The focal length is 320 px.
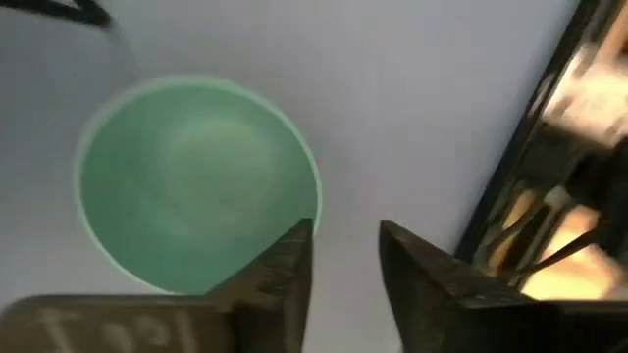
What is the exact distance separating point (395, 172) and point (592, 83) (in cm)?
17.4

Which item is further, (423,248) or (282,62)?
(282,62)

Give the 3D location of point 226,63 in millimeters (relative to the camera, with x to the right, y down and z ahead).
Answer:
(-72, -90, 248)

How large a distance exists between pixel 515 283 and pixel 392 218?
0.14m

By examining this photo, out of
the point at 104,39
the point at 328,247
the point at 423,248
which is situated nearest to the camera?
the point at 423,248

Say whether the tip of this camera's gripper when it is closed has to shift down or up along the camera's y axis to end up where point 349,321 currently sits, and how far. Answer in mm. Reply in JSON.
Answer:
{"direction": "down", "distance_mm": 127}

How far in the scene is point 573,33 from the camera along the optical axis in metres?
0.26

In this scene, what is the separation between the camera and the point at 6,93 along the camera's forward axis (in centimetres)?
23.7

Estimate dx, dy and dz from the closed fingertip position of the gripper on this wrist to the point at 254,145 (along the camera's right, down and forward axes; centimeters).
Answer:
(-6.1, -4.5, 14.3)

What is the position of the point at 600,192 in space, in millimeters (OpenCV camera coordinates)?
(171, 9, 191)

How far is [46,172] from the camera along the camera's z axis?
255mm

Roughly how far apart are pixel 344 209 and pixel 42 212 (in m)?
0.26

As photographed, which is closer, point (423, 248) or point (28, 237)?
point (423, 248)

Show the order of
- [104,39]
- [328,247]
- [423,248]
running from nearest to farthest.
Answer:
1. [423,248]
2. [104,39]
3. [328,247]

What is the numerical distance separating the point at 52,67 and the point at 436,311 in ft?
0.99

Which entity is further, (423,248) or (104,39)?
(104,39)

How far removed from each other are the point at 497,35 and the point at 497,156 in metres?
0.10

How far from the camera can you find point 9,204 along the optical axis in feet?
0.85

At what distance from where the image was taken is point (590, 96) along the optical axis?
0.26 m

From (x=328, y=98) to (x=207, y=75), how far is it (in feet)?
0.32

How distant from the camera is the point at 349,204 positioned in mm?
287

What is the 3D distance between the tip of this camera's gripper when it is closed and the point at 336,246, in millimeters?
194

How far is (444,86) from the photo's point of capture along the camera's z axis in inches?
10.46

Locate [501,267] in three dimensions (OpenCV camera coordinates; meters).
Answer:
(0.176, 0.085, 0.302)

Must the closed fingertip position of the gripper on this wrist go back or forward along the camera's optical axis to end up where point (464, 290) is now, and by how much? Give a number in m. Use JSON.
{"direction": "back", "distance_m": 0.049}

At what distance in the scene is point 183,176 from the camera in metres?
0.25

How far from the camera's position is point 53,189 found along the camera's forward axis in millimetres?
259
